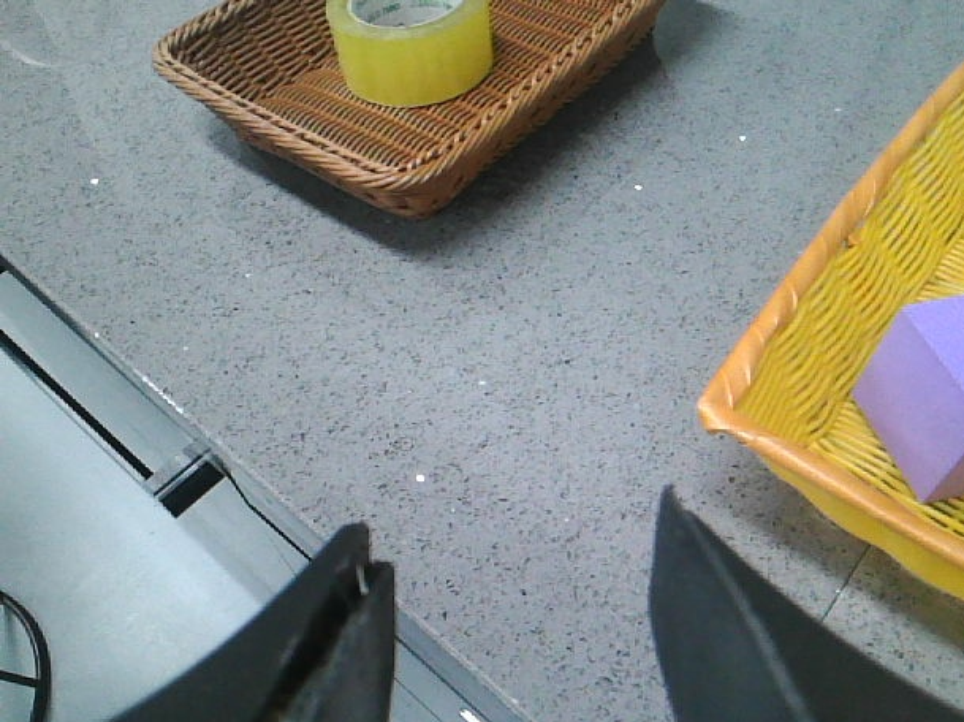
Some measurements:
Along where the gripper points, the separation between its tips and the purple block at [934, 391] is 18.7 cm.
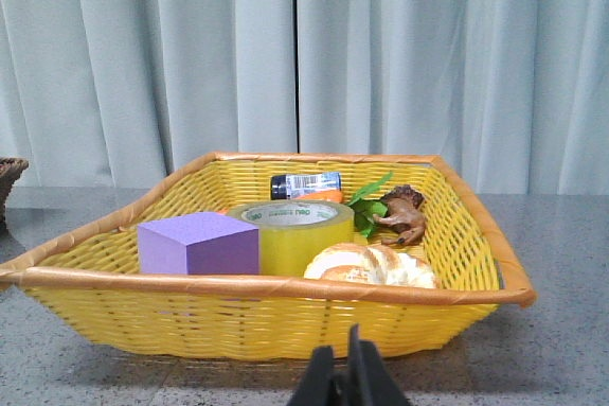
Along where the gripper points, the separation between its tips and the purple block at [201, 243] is 20.8 cm.
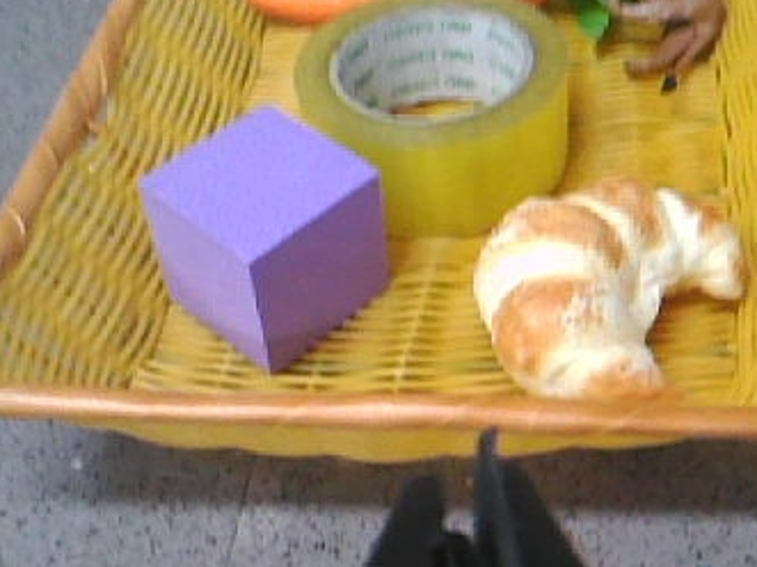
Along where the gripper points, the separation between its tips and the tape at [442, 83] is 39.6 cm.
